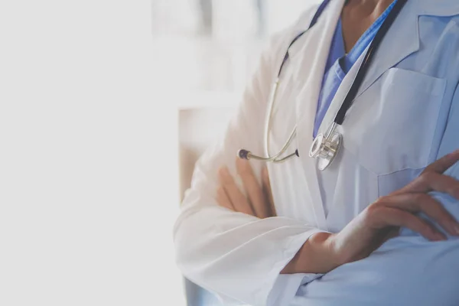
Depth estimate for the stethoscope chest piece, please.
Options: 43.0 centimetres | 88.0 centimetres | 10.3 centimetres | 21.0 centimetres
88.0 centimetres
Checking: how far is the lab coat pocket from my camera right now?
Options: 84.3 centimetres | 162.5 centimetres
84.3 centimetres
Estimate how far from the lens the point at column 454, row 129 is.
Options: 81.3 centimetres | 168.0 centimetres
81.3 centimetres
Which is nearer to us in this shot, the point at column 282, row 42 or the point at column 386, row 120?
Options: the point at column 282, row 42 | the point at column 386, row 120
the point at column 386, row 120
